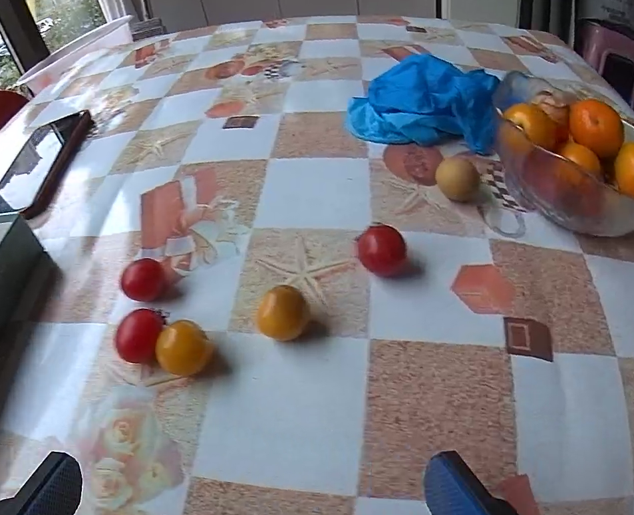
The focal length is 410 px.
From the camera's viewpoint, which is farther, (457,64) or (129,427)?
(457,64)

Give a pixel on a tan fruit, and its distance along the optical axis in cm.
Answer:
[458,177], 21.5 cm

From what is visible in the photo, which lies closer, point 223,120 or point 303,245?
point 303,245

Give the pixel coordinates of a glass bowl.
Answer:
(587, 211)

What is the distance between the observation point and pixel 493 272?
193mm

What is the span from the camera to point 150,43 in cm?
51.7

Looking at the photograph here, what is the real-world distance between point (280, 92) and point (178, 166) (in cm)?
12.3

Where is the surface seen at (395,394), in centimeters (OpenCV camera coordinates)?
(3.2, 5.3, 15.4)

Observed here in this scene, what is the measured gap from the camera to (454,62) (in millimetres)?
384

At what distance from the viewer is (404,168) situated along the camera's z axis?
0.826 ft

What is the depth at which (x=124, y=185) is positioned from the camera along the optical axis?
26.6cm

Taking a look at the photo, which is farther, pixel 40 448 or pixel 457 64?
pixel 457 64

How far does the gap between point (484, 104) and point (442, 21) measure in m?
0.329

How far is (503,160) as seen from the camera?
224 mm

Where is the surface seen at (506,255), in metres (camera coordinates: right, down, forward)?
(0.100, -0.005, 0.201)

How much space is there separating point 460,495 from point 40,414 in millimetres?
182

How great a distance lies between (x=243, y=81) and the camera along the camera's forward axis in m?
0.365

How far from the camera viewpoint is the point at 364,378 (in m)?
0.159

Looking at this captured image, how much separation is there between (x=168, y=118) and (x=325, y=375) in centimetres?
27.5
